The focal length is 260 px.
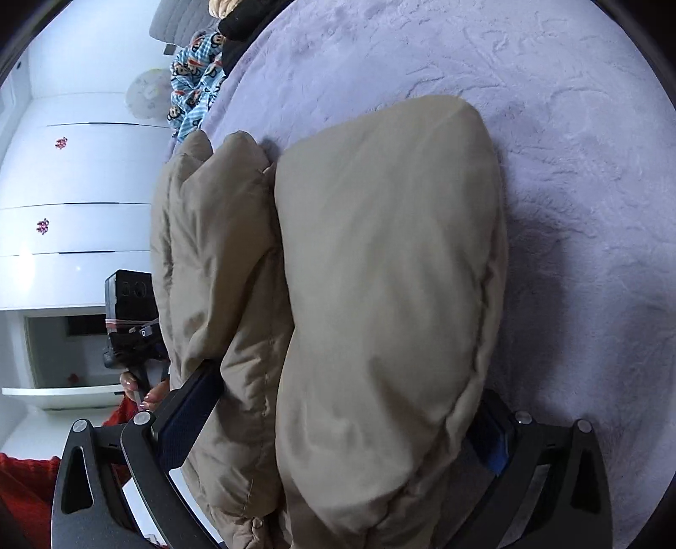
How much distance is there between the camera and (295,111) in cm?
22.4

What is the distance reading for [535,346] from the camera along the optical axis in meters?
0.077

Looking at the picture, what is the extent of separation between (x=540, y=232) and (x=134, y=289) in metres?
0.364

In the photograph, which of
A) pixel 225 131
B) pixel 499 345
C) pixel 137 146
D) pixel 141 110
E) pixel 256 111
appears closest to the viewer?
pixel 499 345

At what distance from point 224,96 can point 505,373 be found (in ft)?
2.139

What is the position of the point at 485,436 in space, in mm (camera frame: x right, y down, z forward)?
(54, 52, 67)

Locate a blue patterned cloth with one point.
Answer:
(195, 85)

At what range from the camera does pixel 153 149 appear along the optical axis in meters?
1.610

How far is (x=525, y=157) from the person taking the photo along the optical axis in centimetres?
7.7

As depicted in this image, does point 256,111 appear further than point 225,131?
No

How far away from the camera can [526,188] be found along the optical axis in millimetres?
79

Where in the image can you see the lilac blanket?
(570, 148)

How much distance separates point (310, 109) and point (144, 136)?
7.805 ft

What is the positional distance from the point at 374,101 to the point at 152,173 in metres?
2.273

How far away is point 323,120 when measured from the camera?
0.611 ft

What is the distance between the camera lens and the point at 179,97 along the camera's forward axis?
57.2 centimetres

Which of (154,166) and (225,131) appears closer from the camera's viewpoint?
(225,131)

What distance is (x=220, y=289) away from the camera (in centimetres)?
10.8

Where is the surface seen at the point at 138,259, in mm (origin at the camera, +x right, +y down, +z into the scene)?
(-1459, -216, 1582)
